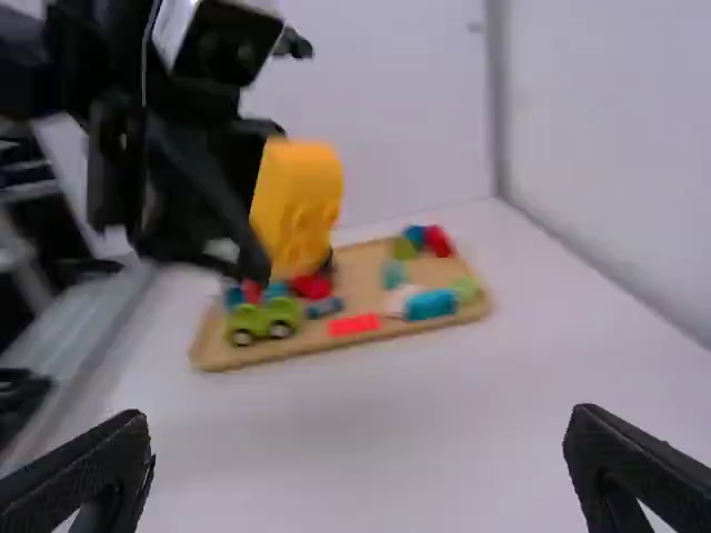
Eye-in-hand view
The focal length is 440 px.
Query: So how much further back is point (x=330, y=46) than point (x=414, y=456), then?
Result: That's about 35.7cm.
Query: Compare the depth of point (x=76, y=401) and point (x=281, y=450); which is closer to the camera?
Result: The nearer one is point (x=281, y=450).
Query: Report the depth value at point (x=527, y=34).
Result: It's 68.4cm away.
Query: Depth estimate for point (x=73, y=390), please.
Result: It's 51.4cm away.
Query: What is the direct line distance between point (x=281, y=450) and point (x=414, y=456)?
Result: It's about 12.3cm.
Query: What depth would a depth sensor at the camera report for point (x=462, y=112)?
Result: It's roughly 80.2cm from the lens.
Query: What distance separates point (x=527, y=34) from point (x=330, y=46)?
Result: Approximately 31.7cm.
